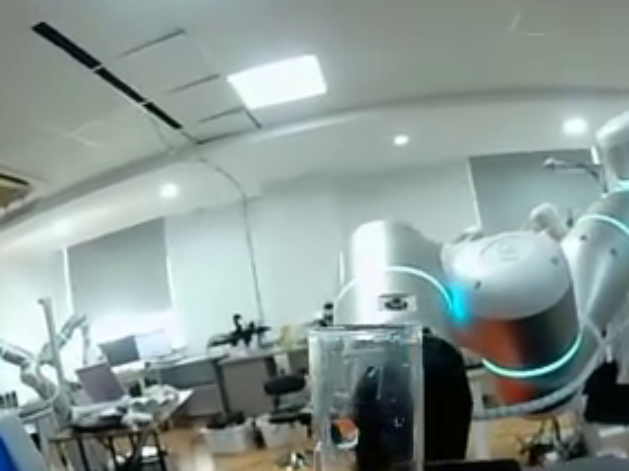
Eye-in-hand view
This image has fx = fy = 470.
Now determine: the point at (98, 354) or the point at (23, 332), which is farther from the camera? The point at (23, 332)
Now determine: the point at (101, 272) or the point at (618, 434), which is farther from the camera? The point at (101, 272)
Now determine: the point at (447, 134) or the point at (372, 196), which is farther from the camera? The point at (372, 196)
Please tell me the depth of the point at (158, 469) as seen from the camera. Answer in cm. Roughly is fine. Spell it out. Two hundred forty-one centimetres
